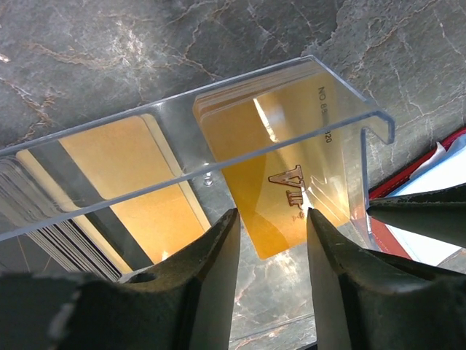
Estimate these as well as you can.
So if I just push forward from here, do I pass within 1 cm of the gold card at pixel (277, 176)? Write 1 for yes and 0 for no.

0

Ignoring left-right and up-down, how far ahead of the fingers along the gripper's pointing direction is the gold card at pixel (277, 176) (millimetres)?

7 mm.

